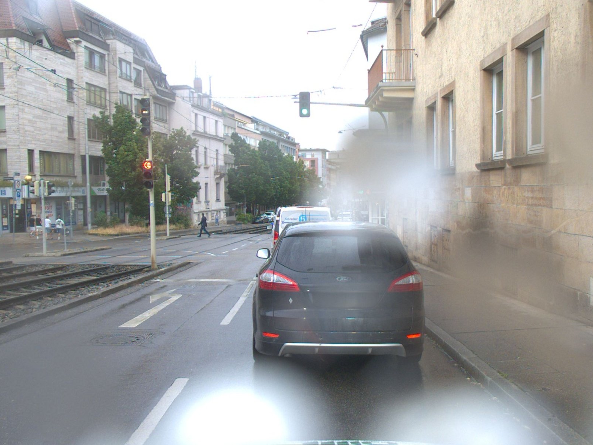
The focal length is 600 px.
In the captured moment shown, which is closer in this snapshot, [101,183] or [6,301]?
[6,301]

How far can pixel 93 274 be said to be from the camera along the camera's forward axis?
19654 mm

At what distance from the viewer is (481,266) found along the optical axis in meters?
12.1

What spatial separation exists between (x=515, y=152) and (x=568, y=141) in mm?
1990

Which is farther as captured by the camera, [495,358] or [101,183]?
[101,183]

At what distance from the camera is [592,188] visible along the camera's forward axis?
7.39 m

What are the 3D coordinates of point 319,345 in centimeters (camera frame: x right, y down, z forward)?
(21, 106, 542)

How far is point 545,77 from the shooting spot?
9.15 m

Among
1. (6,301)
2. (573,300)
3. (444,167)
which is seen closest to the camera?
(573,300)

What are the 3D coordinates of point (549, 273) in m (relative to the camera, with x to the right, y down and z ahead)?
(3.75, 0.72, 8.75)

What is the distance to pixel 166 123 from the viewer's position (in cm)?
7112

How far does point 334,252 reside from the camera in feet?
18.3

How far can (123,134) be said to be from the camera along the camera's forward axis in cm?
5340

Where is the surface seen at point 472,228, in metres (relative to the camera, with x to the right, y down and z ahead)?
(3.74, 0.12, 12.60)

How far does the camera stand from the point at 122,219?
6329 centimetres

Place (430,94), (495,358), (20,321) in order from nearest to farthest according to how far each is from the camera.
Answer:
(495,358) → (20,321) → (430,94)

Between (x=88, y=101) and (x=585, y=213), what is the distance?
5445 centimetres

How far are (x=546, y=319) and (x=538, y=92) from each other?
151 inches

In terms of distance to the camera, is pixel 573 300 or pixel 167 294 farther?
pixel 167 294

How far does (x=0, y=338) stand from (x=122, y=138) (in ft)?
157

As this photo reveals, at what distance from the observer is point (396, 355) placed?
18.3ft

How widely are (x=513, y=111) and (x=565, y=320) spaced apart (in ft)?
12.3

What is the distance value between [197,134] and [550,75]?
67416 millimetres
